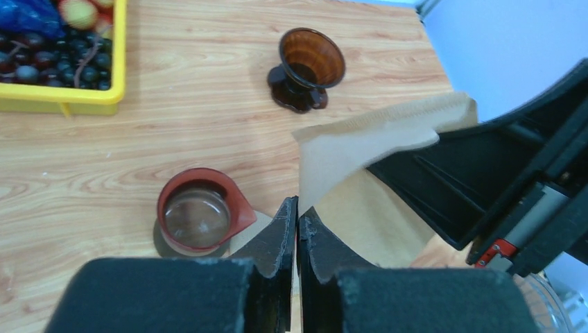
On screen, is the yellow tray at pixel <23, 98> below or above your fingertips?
above
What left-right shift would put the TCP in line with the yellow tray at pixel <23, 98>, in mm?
left: 281 mm
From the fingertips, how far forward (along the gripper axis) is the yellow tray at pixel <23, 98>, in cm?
around 16.5 cm
